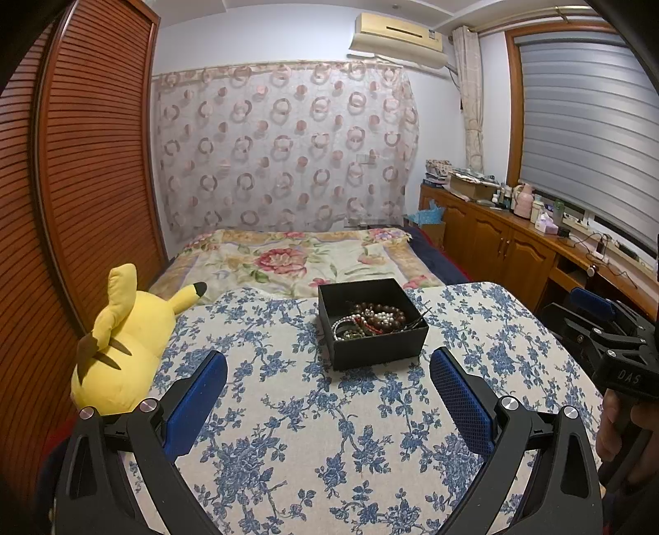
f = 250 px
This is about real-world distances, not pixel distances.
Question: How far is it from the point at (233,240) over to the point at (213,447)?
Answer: 4.2 feet.

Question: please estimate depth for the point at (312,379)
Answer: 1.0 feet.

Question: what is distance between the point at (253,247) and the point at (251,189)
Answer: 2.8 feet.

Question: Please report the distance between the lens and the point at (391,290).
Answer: 1.4 feet.

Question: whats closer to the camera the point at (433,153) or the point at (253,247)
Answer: The point at (253,247).

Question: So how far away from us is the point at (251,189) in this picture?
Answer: 6.4 feet.

